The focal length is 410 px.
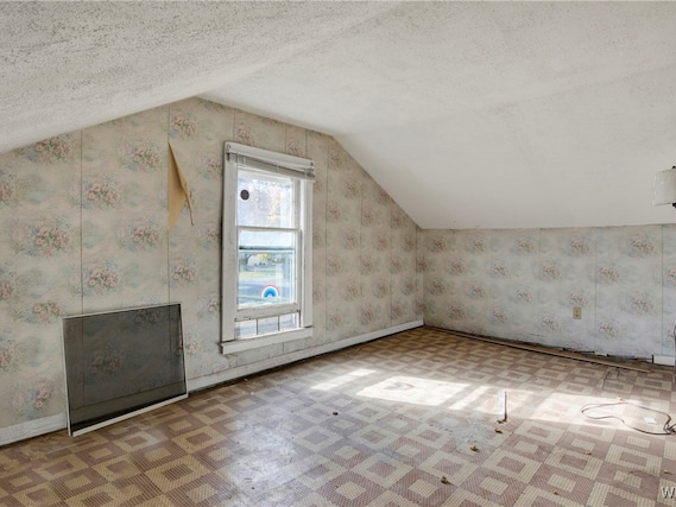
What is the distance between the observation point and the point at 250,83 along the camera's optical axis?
301 cm

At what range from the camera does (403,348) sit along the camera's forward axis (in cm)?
456

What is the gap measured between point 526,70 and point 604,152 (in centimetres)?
129

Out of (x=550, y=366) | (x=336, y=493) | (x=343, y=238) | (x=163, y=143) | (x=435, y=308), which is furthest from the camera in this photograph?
(x=435, y=308)

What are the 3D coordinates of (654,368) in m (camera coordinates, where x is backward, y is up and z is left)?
(-3.71, -1.06, -2.92)

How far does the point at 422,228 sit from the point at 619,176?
2.50m

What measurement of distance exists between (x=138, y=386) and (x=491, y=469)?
2376mm

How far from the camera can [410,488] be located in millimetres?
1995

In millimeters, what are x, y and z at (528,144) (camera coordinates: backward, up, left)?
(-3501, 943, -1640)

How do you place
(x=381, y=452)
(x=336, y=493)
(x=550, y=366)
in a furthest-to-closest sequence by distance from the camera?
(x=550, y=366) > (x=381, y=452) > (x=336, y=493)

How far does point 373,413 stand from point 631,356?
9.53 feet

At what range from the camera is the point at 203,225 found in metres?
3.42

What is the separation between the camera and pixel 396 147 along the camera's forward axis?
423cm

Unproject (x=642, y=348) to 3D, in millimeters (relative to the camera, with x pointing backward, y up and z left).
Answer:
(-3956, -934, -2991)

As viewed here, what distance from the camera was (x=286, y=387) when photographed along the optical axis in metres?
3.38

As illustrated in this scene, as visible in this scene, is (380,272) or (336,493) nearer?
(336,493)

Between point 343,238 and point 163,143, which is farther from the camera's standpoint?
point 343,238

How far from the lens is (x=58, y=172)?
2712 millimetres

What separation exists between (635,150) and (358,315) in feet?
10.0

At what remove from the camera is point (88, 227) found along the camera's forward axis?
2.84 m

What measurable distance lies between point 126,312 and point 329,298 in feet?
6.68

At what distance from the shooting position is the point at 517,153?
365 centimetres

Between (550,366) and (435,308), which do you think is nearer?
(550,366)
